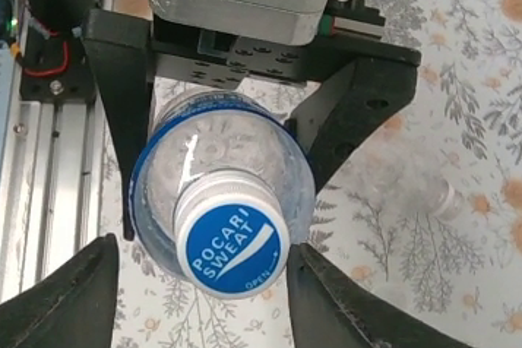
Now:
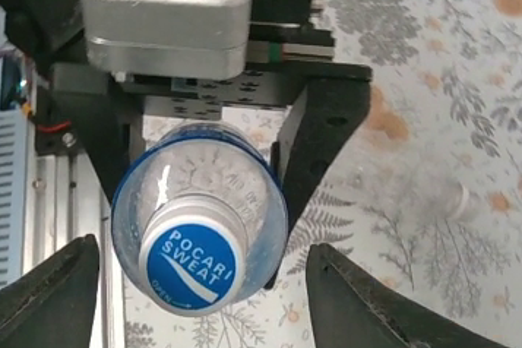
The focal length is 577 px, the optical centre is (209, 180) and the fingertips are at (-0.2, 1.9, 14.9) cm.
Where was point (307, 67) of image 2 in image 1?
[355, 45]
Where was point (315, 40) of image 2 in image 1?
[364, 17]
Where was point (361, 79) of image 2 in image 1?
[410, 63]
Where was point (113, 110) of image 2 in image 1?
[144, 66]
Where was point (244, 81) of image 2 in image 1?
[285, 51]
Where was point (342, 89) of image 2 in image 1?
[391, 71]
